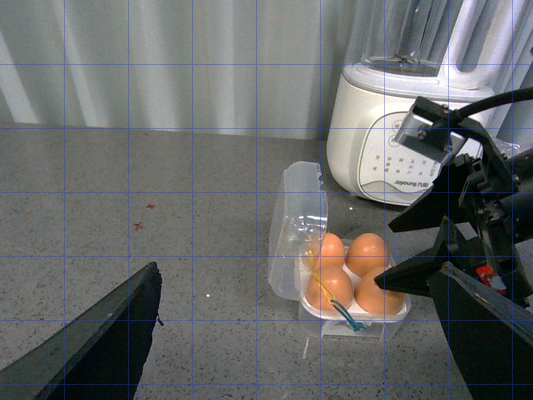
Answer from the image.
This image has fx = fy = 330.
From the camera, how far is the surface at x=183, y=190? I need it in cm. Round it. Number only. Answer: 51
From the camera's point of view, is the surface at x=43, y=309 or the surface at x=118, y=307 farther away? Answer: surface at x=43, y=309
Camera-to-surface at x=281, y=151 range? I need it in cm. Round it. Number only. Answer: 67
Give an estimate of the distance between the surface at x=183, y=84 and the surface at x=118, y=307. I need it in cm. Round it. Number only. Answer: 65
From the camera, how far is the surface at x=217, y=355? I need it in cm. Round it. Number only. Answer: 28
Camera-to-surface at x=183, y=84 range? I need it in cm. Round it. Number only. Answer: 66
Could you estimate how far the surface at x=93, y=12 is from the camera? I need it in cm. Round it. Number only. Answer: 59
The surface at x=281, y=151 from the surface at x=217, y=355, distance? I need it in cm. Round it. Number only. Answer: 46
